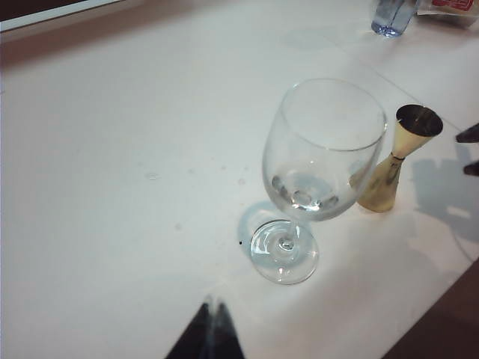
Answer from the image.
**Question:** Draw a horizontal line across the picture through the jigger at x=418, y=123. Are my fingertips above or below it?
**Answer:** In the picture, the fingertips are below the jigger at x=418, y=123.

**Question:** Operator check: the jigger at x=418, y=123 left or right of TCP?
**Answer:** Looks like right.

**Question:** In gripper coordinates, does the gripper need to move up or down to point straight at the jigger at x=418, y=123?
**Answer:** Move down.

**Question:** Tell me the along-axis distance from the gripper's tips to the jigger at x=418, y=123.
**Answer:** Estimated 254mm.

